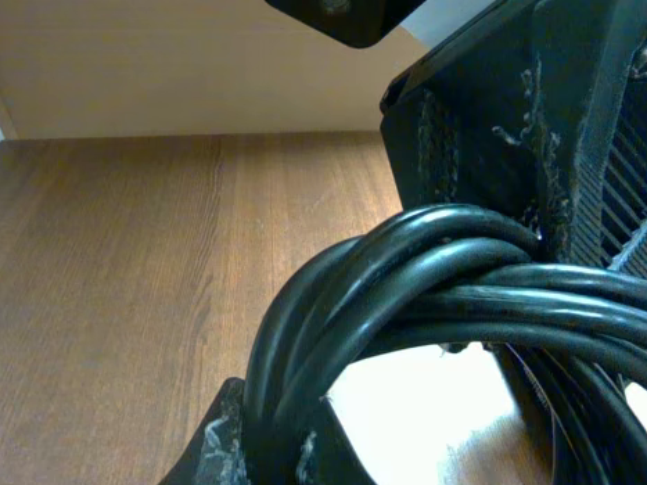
Prompt: I'd like the distance from the camera to pixel (x=86, y=369). Report lengths in mm.
Response: It's roughly 446 mm from the lens.

Prompt: Which is nearer in depth, pixel (x=552, y=176) or pixel (x=392, y=469)?
Response: Pixel (x=552, y=176) is nearer.

Prompt: Can you tell how far pixel (x=403, y=399) is from the camera in mm?
Response: Looks like 446 mm.

